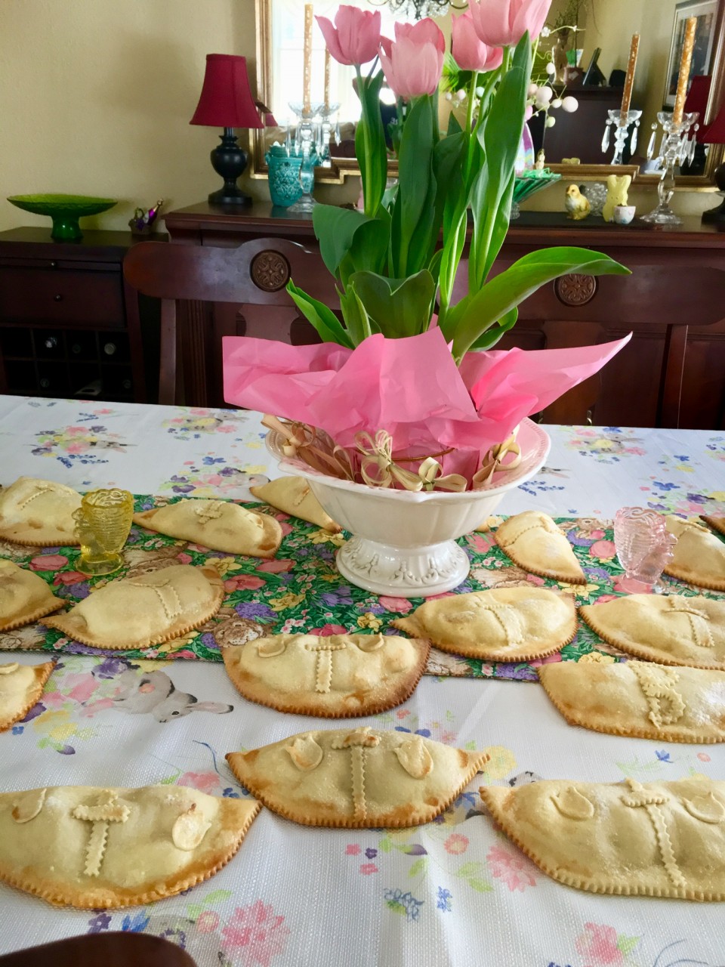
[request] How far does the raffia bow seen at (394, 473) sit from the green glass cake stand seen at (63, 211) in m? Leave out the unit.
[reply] 1.91
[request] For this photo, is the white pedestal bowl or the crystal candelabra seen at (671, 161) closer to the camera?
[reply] white pedestal bowl
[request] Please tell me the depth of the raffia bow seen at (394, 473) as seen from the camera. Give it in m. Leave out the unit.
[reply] 1.24
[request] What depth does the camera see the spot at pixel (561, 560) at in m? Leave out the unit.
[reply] 1.38
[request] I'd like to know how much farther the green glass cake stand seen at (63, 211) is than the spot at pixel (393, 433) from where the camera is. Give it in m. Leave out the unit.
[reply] 1.61
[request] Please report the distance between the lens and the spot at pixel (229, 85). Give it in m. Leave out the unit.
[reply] 2.64
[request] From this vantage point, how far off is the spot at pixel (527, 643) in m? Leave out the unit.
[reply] 1.26
